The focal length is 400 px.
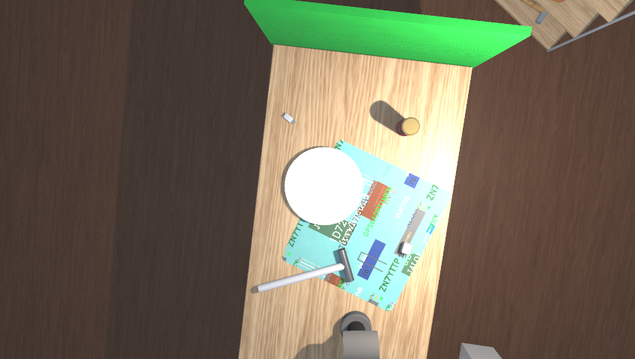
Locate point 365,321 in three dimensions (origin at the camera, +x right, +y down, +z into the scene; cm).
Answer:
(15.9, 47.0, 132.9)

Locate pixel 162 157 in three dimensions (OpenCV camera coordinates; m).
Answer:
(-0.789, -0.112, 2.048)

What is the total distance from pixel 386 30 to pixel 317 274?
778mm

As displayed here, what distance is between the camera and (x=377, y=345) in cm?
96.7

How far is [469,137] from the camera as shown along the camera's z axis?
6.430 ft

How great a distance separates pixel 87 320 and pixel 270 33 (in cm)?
187.1

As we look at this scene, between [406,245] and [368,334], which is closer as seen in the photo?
[368,334]

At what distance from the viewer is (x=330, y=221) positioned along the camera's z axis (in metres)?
1.328

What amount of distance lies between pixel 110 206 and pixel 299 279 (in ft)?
4.168

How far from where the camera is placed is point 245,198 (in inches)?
80.47

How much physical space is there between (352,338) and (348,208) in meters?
0.449

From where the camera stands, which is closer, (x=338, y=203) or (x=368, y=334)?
(x=368, y=334)

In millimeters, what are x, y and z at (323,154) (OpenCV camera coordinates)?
(21, -82, 1311)

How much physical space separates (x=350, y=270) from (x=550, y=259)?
4.065 feet

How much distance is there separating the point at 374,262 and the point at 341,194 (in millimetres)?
252

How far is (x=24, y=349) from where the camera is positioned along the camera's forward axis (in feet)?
7.153

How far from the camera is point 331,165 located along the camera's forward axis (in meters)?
1.321

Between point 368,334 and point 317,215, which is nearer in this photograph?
point 368,334

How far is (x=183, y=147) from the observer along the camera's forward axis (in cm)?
203.8

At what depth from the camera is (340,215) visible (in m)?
1.325

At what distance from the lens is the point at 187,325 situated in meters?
2.120
